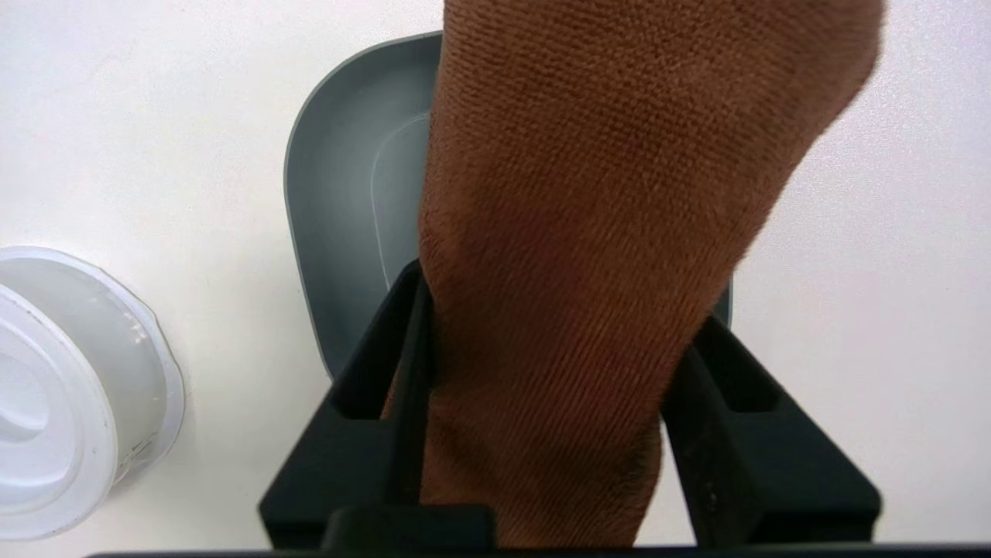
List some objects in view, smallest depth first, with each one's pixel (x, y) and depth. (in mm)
1. gray plastic tray: [355, 160]; 168 mm
2. clear plastic container: [92, 394]; 172 mm

